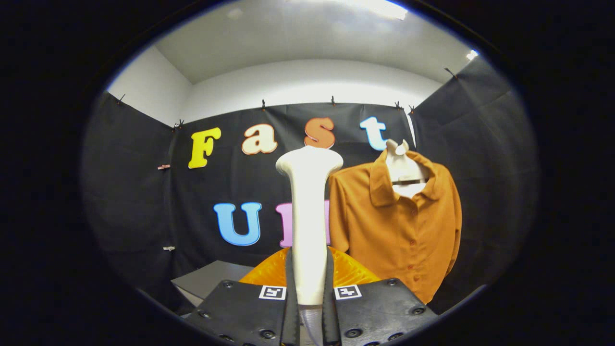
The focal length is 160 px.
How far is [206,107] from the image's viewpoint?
3.212 ft

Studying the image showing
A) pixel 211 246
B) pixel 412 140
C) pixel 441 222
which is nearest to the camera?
pixel 441 222

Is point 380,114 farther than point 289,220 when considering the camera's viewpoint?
Yes

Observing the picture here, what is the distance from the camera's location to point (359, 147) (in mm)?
968

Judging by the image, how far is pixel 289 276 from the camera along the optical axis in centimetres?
8.2

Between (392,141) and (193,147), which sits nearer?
(392,141)

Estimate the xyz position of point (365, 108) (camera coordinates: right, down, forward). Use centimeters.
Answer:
(41.9, -62.5, 104.1)

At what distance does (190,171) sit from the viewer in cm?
84.7

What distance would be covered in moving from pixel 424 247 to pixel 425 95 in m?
1.77

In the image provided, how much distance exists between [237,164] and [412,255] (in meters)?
1.01

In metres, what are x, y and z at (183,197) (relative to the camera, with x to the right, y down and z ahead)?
(-0.872, 0.144, 0.814)

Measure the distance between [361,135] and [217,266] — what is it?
1.16 m

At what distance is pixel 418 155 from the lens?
389 mm

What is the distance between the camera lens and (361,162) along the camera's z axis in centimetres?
95.0

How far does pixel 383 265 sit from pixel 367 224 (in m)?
0.15

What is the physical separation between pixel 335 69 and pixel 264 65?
70.2 centimetres

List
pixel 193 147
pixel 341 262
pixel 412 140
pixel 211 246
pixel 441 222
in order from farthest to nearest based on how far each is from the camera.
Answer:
pixel 412 140 > pixel 193 147 > pixel 211 246 > pixel 441 222 > pixel 341 262

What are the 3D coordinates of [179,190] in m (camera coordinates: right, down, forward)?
(-0.920, 0.085, 0.815)

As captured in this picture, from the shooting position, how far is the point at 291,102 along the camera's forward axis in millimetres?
1033

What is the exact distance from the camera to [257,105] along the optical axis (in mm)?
1012

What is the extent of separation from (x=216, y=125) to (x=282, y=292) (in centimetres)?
120.6

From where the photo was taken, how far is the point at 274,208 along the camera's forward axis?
875 mm

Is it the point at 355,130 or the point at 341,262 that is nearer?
the point at 341,262
